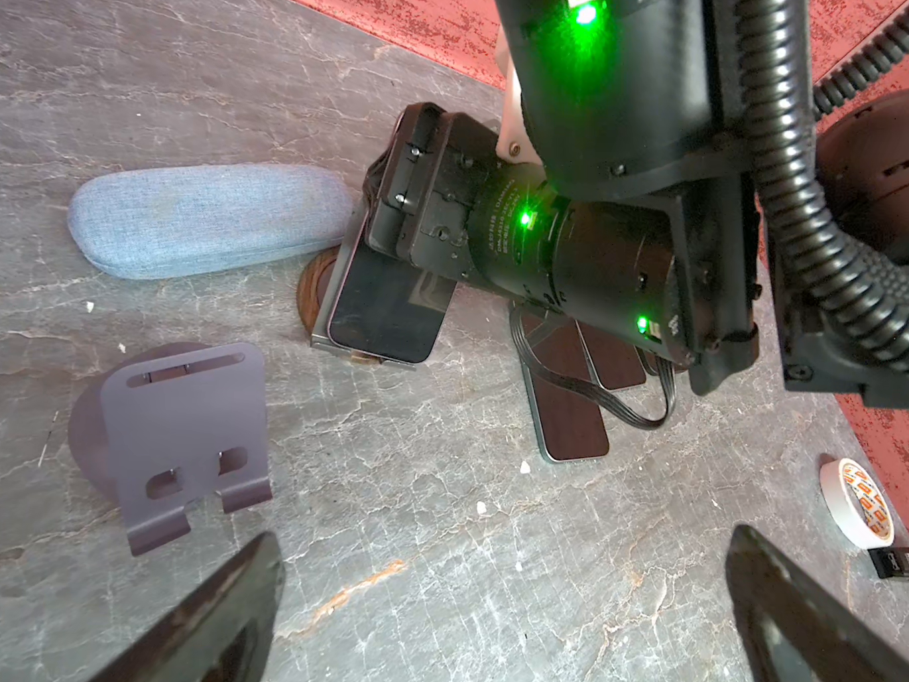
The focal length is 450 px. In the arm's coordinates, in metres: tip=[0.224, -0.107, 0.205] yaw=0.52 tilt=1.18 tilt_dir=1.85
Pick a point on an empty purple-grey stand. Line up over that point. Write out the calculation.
Empty purple-grey stand: at (183, 434)
Going straight down, the gripper lands at: (307, 622)
Error right in the image ~ -0.079 m
Error up in the image ~ 0.061 m
Image right, in the arm's axes = (cos(yaw), sin(yaw)) = (cos(0.52), sin(0.52)) = (0.868, 0.497)
Image up, in the arm's axes = (-sin(yaw), cos(yaw)) = (-0.497, 0.868)
Move = error right * image right + error up * image up = -0.079 * (0.868, 0.497) + 0.061 * (-0.497, 0.868) = (-0.099, 0.014) m
Goal = tip + move = (0.224, -0.107) + (-0.099, 0.014) = (0.125, -0.093) m
Distance to move = sqrt((-0.099)**2 + 0.014**2) = 0.100 m
Lined up already (within 0.02 m)? 0.100 >= 0.02, so no
